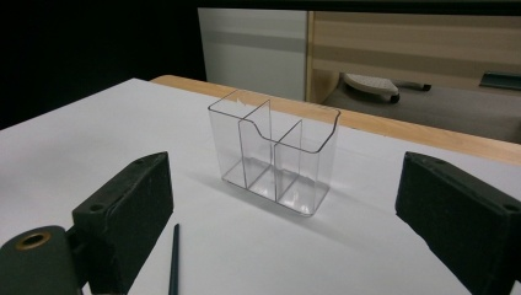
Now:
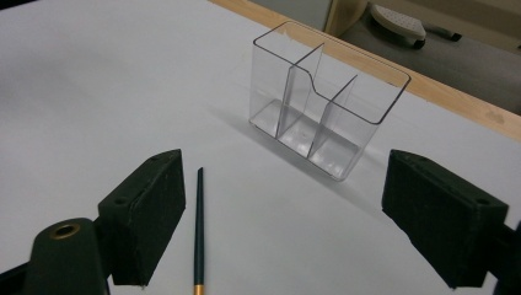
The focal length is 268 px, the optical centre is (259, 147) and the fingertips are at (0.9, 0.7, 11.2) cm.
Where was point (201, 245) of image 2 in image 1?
[176, 293]
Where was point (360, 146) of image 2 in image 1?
[314, 180]
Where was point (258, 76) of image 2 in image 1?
[220, 137]
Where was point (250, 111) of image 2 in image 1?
[220, 169]
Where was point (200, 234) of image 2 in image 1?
[175, 283]
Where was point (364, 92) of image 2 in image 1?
[311, 135]
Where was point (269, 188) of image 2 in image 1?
[242, 233]
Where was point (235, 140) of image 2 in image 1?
[210, 196]
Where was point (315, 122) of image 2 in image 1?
[271, 165]
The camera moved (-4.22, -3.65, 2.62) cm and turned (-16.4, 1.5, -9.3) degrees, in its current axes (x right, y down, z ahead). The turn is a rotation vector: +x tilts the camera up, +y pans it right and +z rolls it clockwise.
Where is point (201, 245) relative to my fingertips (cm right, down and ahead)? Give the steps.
Match in image 1: (176, 293)
Lens distortion: small
With the camera's turn undone = (176, 293) rotated by (16.4, -1.5, 9.3) degrees = (162, 192)
Disparity in y = 192 - 245 = -53 px
Pixels from centre = 192 - 147 = 45 px
Depth = (focal length * move down - pixels from centre * move ahead) / disparity = (268 * (-3.65) - 45 * 2.62) / (-53) = (-978.2 - 117.9) / (-53) = -1096.1 / (-53) = 20.7 cm
Right of the camera = (x - centre x) * depth / focal length = (201 - 259) * 20.7 / 268 = -4.5 cm
Down from the camera = (y - centre y) * depth / focal length = (245 - 147) * 20.7 / 268 = 7.6 cm
From the fingertips = (right, down, depth) - fingertips = (-4.5, 7.6, 20.7) - (0.9, 0.7, 11.2) = (-5.4, 6.9, 9.5) cm
Between the fingers? no
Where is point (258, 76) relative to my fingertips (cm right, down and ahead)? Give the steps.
Match in image 1: (220, 137)
Lens distortion: small
With the camera's turn undone = (220, 137) rotated by (16.4, -1.5, 9.3) degrees = (219, 50)
Disparity in x = 219 - 258 = -39 px
Pixels from centre = 219 - 259 = -40 px
Depth = (focal length * move right - pixels from centre * move ahead) / disparity = (268 * (-4.22) - (-40) * 2.62) / (-39) = (-1130.96 - (-104.8)) / (-39) = -1026.16 / (-39) = 26.3 cm
Right of the camera = (x - centre x) * depth / focal length = (258 - 259) * 26.3 / 268 = -0.1 cm
Down from the camera = (y - centre y) * depth / focal length = (76 - 147) * 26.3 / 268 = -7.0 cm
From the fingertips = (right, down, depth) - fingertips = (-0.1, -7.0, 26.3) - (0.9, 0.7, 11.2) = (-1.0, -7.7, 15.1) cm
Between the fingers? no
